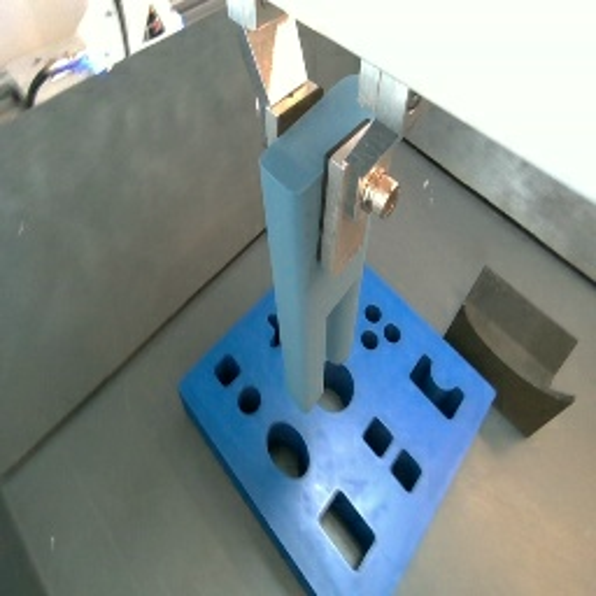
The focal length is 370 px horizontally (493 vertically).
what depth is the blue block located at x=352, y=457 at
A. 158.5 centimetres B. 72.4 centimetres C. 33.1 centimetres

C

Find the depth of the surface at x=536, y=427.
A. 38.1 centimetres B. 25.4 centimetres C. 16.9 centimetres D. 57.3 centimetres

A

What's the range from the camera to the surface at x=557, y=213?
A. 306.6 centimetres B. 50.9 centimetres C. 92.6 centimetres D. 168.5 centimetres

B

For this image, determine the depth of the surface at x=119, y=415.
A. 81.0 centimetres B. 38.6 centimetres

B

